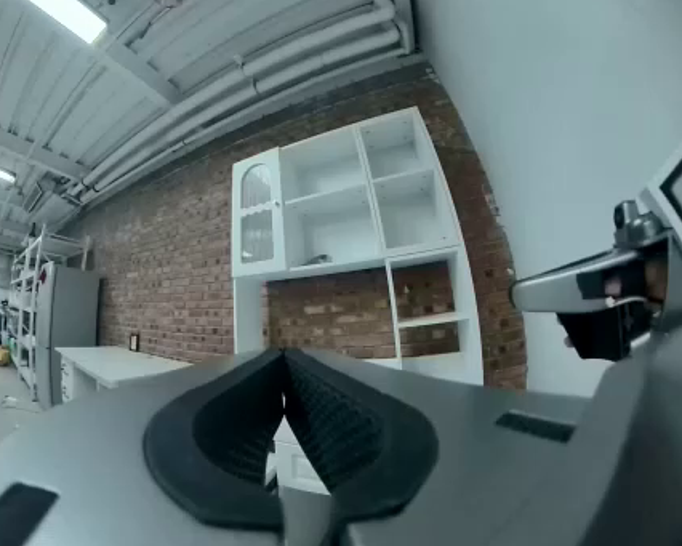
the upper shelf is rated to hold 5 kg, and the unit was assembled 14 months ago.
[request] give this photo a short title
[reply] white cabinet against a brick wall
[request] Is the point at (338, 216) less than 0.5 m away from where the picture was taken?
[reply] no
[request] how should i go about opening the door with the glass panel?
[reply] pull gently on its small knob and let it swing on its hinges, without pressing on the glass.
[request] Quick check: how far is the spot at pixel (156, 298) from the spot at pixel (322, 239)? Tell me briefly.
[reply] Looks like 1.49 m.
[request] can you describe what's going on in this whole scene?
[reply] a gripper with dark, textured fingers is in the foreground of an indoor space with exposed pipes on the ceiling. behind it, a tall white unit with open shelves stands against a brick wall, next to a plain pale wall. off to the left there's a white desk or counter and some metal shelving.
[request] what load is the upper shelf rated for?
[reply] the upper shelf is rated for 5 kg.
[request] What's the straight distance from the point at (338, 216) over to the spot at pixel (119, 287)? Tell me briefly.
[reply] Roughly 2.24 m.
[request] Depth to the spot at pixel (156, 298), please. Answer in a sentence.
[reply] It's about 1.61 m away.
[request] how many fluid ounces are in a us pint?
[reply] there are 16 us fluid ounces in a us pint.
